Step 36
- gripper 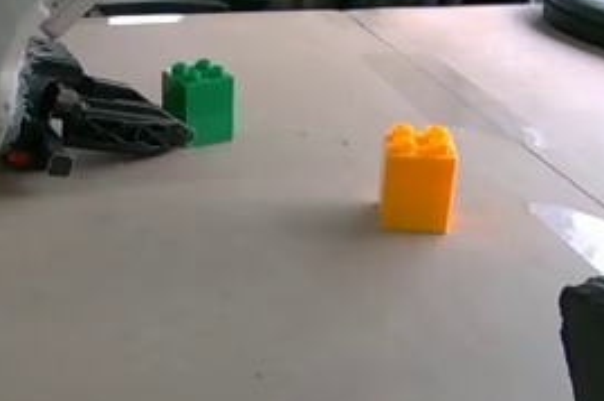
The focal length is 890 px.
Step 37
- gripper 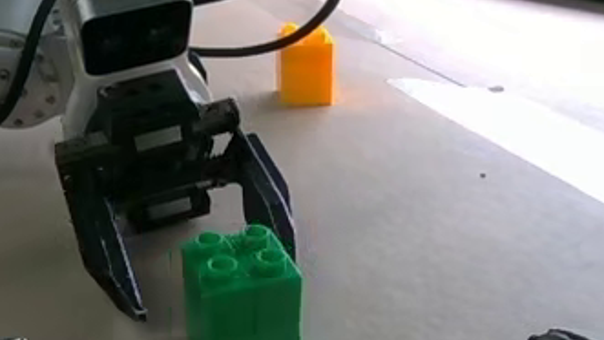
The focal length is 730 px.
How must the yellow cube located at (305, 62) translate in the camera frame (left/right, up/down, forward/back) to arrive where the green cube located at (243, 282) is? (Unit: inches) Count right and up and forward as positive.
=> (-1.7, -5.0, -8.0)
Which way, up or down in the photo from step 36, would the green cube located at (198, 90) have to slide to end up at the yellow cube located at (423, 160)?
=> down
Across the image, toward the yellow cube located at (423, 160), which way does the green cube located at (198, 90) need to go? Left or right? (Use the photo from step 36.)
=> right
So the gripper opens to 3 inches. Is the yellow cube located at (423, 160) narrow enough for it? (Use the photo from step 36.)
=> Yes.
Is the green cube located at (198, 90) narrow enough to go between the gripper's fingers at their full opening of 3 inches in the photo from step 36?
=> Yes.
